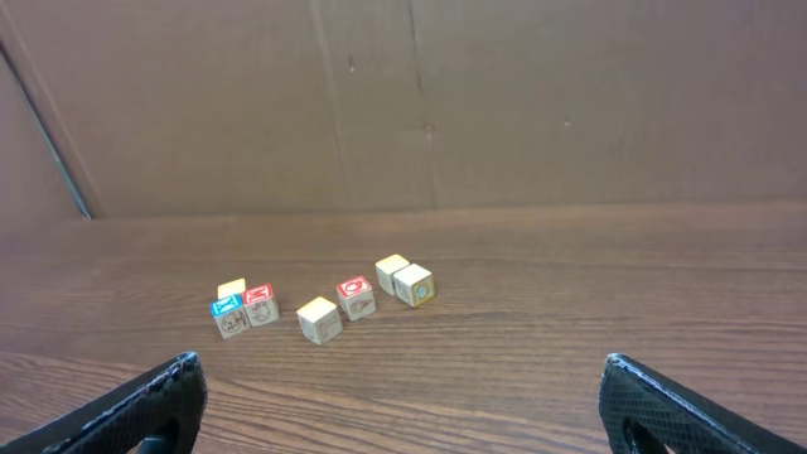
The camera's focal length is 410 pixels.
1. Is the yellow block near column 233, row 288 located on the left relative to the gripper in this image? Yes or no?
Yes
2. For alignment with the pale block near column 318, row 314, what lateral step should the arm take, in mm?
Something like 80 mm left.
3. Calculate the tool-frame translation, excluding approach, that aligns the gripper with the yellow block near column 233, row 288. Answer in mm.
Move 191 mm left and 186 mm down.
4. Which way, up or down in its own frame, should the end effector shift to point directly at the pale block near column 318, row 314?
You'd move down.
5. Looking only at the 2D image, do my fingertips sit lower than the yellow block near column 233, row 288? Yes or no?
Yes.
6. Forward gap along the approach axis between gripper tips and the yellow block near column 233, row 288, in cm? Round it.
Around 32 cm forward.
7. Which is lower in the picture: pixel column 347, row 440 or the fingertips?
In the picture, pixel column 347, row 440 appears lower than the fingertips.
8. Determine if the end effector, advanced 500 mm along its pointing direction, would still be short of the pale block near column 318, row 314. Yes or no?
No
